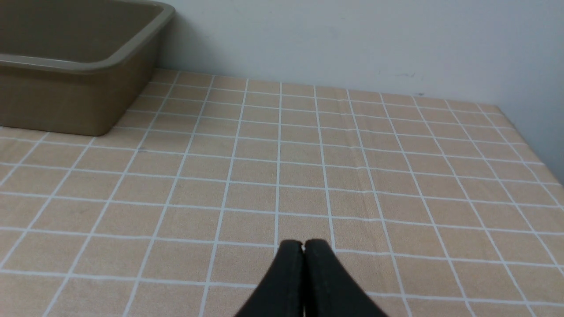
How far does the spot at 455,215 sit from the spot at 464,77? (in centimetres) 27.4 cm
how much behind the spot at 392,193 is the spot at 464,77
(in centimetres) 17.8 cm
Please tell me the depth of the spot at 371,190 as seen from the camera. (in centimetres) 39.4 cm
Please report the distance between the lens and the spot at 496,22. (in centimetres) 52.3 cm
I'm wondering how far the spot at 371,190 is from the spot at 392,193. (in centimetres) 2.1 cm
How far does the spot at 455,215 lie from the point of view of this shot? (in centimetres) 37.7 cm
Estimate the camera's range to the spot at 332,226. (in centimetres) 34.6 cm
